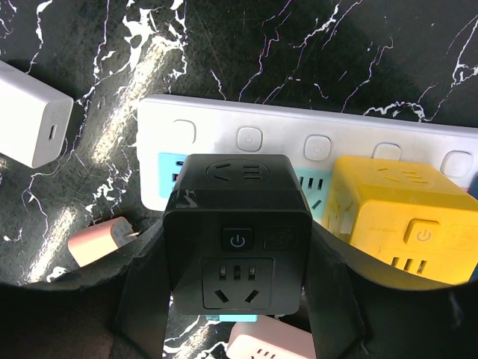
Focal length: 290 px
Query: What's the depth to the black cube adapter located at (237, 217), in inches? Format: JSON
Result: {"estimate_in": 4.3}
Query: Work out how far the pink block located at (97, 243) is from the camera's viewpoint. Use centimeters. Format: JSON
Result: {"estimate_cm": 22.8}
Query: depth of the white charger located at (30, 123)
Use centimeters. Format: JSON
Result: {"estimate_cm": 19.0}
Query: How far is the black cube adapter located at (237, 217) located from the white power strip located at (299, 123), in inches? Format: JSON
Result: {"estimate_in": 3.5}
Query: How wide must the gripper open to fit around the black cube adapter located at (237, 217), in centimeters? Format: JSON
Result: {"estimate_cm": 5.7}
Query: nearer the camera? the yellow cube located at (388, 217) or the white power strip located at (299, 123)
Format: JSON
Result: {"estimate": "yellow cube"}
